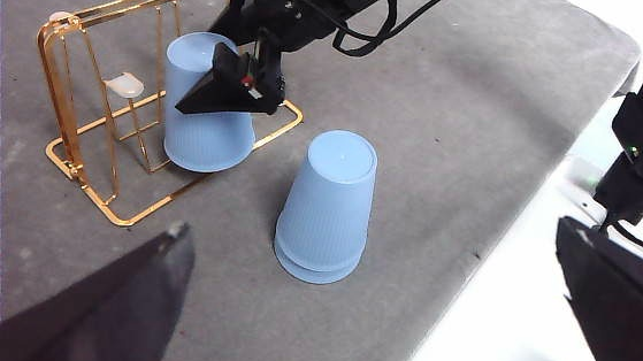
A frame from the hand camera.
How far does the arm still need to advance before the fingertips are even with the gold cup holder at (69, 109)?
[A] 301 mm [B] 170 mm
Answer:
A
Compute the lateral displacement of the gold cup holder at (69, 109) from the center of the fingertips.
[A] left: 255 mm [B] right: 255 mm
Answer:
A
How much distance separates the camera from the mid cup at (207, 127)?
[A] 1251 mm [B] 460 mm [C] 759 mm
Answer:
B
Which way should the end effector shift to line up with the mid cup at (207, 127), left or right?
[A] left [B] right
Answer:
A
